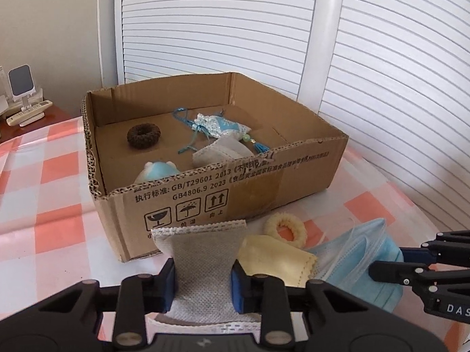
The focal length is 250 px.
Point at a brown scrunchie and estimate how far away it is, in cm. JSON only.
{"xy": [143, 136], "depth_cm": 29.8}
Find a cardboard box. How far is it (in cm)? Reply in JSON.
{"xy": [240, 193], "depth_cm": 21.0}
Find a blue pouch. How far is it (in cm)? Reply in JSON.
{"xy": [220, 127], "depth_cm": 30.7}
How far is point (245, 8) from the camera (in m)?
0.447
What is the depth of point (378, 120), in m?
0.370
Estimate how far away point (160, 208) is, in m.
0.179
